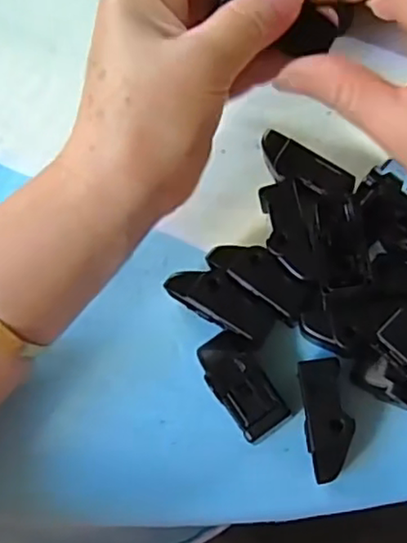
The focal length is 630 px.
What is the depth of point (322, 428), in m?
0.257
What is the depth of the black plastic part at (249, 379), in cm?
27.4
